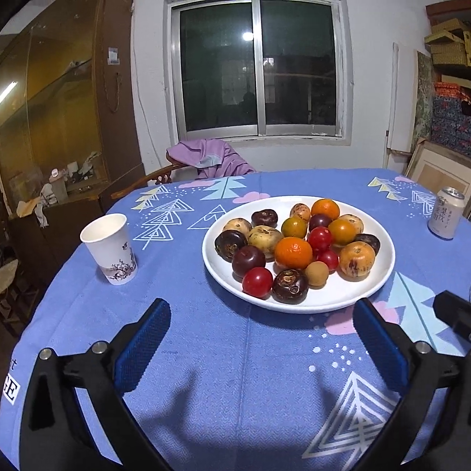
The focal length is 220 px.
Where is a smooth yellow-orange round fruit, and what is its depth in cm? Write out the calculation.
Position in the image: (293, 252)
Edge pixels: (274, 250), (312, 254)
Span in pixels = √((312 - 274)² + (254 - 250)²) = 38 px
Real span ≈ 4.4 cm
Distance = focal length × real span / span in pixels = 220 × 4.4 / 38 = 25.5 cm
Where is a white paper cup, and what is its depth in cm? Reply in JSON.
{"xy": [118, 257], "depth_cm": 24.9}
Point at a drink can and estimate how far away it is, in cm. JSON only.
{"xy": [448, 210], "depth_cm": 29.6}
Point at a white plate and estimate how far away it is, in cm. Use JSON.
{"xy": [340, 293], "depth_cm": 23.9}
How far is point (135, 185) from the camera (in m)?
0.912
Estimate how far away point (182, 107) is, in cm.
123.6
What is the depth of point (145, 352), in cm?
7.6
